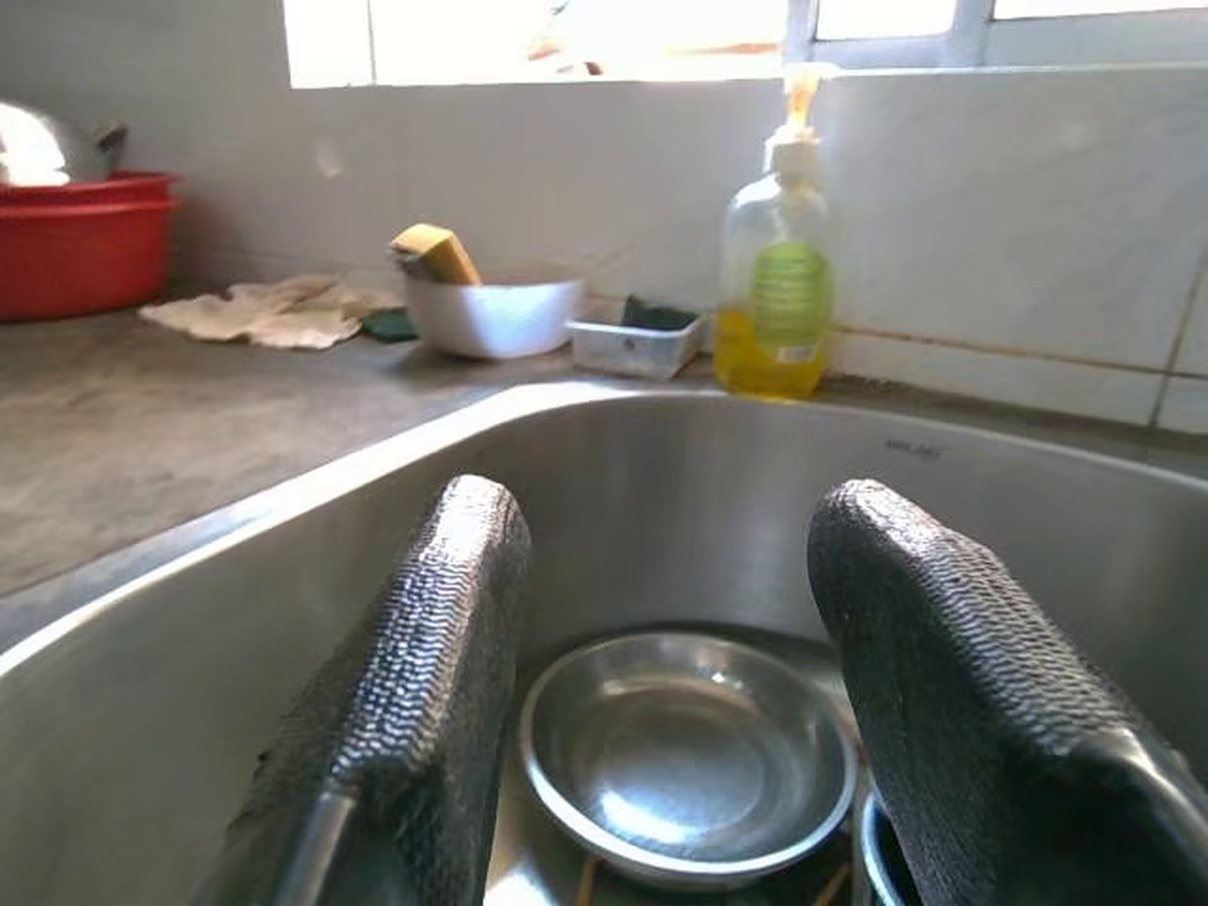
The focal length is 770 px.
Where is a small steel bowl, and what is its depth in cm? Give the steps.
Location: (682, 754)
Edges: (523, 760), (854, 760)
Span in the image = 854 - 523 = 331 px
Physical span ≈ 17.7 cm
Depth = focal length × physical span / span in the image = 770 × 17.7 / 331 = 41.2 cm
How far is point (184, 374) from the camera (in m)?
0.500
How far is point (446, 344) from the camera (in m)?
0.533
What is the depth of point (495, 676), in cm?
7.7
